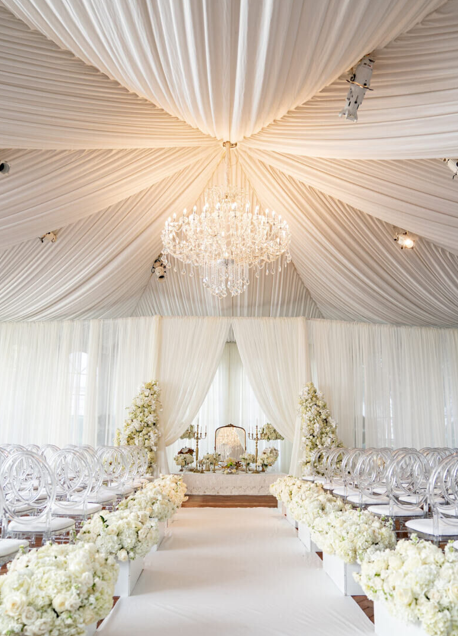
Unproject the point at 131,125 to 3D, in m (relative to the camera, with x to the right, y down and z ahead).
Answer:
(-1.05, -2.06, 5.46)

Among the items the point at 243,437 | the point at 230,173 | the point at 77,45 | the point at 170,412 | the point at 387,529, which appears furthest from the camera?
the point at 243,437

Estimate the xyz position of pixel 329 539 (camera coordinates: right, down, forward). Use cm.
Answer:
(80, 176, 392)

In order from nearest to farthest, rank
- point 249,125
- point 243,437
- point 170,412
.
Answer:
point 249,125, point 170,412, point 243,437

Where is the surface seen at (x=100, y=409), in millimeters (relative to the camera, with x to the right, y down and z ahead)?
(-2949, 2105, 11528)

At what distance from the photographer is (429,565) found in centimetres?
259

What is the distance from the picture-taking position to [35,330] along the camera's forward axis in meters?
12.1

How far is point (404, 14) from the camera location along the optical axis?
4.02 meters

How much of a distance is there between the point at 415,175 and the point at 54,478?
510 cm

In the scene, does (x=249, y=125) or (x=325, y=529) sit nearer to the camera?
(x=325, y=529)

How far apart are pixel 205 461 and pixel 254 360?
9.27ft

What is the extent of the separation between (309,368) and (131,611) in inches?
333

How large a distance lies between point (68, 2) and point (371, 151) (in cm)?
316

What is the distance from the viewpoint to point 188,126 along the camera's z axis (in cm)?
578

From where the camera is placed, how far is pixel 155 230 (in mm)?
8825

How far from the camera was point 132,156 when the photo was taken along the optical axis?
6.40 metres

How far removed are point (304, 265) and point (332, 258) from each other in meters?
1.13

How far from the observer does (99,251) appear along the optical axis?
29.5 feet

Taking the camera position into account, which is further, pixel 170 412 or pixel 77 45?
pixel 170 412

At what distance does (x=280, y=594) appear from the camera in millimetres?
3877

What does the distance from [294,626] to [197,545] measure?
2.67 m

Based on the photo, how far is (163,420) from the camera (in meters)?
11.2

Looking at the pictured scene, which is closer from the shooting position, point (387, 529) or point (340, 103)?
point (387, 529)
